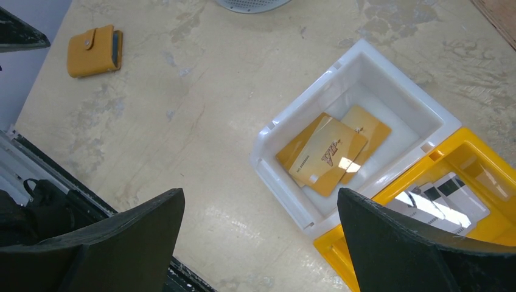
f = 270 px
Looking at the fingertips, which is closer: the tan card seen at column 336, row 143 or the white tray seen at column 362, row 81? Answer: tan card
